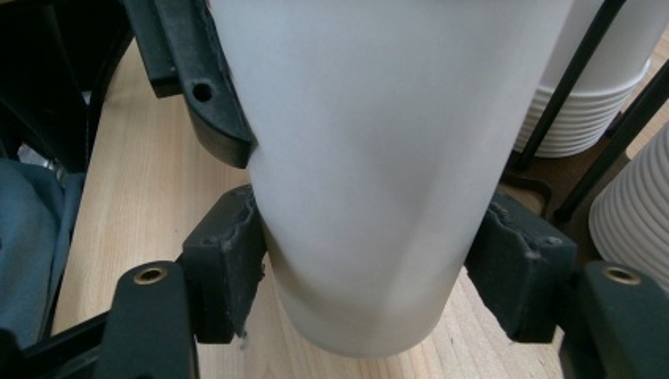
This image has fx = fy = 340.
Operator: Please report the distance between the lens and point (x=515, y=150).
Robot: 21.6 cm
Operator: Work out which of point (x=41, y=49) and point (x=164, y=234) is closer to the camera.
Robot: point (x=164, y=234)
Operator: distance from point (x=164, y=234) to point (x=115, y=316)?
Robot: 19.4 cm
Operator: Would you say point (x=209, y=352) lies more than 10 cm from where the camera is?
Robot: yep
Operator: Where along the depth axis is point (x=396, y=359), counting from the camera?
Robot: 17.1 cm
